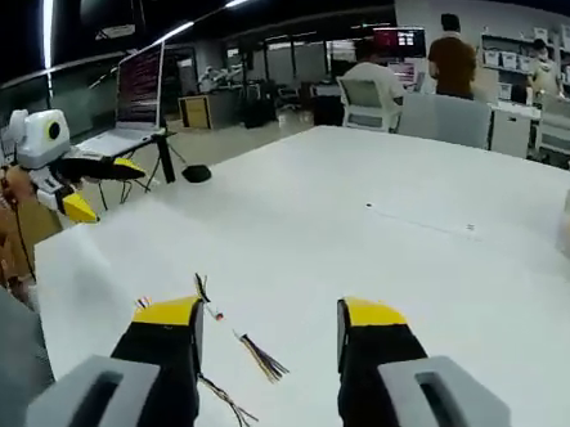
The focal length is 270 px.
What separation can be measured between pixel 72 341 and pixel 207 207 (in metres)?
0.39

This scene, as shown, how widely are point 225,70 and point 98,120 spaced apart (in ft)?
9.54

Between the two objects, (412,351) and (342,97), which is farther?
(342,97)

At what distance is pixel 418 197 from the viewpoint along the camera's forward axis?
0.53 meters

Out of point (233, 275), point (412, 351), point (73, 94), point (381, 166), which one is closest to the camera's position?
point (412, 351)

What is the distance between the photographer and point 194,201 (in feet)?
1.95

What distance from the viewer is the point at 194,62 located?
4.91 metres

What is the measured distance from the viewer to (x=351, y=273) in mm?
365

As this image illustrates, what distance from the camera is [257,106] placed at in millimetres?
4755

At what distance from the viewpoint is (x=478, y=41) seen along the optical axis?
3.10 m

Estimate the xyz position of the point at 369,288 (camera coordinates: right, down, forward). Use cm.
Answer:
(11.2, 10.0, 33.5)

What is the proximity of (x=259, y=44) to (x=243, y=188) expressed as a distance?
529.0 centimetres

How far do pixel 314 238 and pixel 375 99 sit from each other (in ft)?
6.61

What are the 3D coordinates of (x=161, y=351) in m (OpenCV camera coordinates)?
(-0.036, 0.044, 0.069)

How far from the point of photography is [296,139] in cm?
100.8

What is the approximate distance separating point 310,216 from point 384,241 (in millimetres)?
148

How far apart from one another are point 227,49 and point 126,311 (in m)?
5.88

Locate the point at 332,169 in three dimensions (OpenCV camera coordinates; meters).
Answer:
(0.128, -0.116, 0.708)

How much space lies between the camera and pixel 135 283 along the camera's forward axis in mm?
358

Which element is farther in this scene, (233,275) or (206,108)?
(206,108)

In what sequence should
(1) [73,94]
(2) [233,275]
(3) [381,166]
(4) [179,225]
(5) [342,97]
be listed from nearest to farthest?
(2) [233,275] < (4) [179,225] < (3) [381,166] < (5) [342,97] < (1) [73,94]

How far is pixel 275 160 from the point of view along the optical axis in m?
0.80

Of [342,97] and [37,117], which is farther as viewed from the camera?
[342,97]
